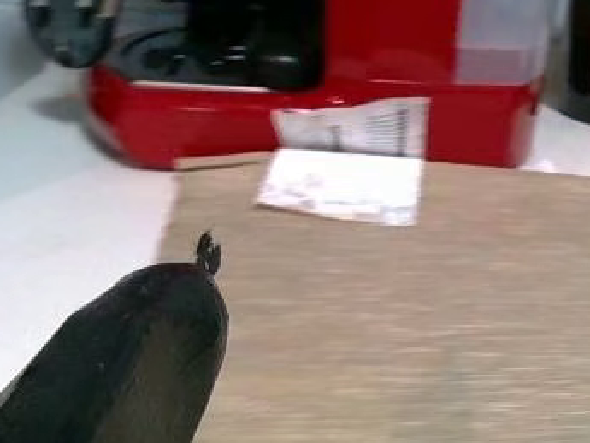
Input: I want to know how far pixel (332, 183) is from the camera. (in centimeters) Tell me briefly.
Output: Seen from the camera, pixel (332, 183) lies at a depth of 33.6 centimeters.
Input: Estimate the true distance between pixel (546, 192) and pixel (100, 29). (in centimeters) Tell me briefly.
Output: A straight line from pixel (546, 192) to pixel (100, 29) would be 24.8 centimeters long.
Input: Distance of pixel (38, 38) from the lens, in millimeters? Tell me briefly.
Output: Measured from the camera, pixel (38, 38) is 387 millimeters away.
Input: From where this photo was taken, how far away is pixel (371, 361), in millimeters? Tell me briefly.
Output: Pixel (371, 361) has a depth from the camera of 218 millimeters.
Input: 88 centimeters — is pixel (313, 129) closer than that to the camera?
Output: Yes
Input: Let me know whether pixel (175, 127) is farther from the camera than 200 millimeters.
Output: Yes
